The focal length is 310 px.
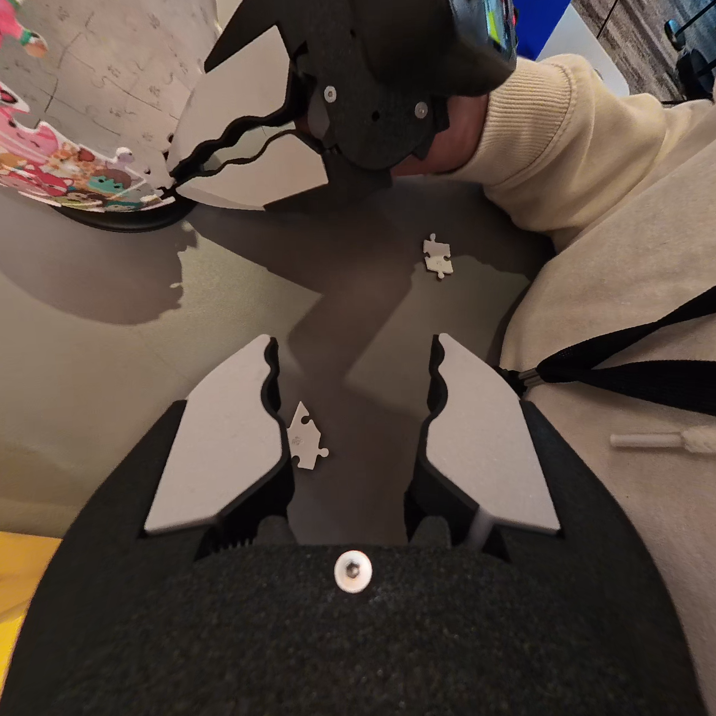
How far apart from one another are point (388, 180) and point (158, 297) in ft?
0.479

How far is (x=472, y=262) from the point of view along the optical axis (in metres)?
0.285

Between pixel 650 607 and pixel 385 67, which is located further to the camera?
pixel 385 67

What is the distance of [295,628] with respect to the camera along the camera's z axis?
43 mm

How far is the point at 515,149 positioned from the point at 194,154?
0.200 meters

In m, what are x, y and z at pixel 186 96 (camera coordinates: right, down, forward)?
(-0.095, -0.144, 0.169)

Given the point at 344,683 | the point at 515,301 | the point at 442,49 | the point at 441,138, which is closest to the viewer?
the point at 344,683

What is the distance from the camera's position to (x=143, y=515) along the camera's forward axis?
6.0 centimetres

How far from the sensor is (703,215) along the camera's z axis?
0.574ft

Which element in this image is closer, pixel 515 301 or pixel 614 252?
pixel 614 252

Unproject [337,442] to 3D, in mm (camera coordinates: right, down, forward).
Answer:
(-14, 58, 208)

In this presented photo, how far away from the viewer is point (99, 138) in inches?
5.71

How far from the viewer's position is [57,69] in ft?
0.419

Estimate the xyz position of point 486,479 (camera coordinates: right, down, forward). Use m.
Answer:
(0.028, 0.027, 0.067)

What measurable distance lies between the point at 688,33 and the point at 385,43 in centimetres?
443.7

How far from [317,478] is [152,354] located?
0.124m

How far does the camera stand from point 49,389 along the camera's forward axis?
154 millimetres

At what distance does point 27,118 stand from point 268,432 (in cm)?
12.8

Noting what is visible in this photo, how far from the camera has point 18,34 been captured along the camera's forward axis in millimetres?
106

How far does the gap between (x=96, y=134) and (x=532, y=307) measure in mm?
307

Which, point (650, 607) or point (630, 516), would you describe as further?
point (630, 516)

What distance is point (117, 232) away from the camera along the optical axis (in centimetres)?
17.7

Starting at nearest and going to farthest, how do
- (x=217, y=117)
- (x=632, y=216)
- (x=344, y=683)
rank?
1. (x=344, y=683)
2. (x=217, y=117)
3. (x=632, y=216)
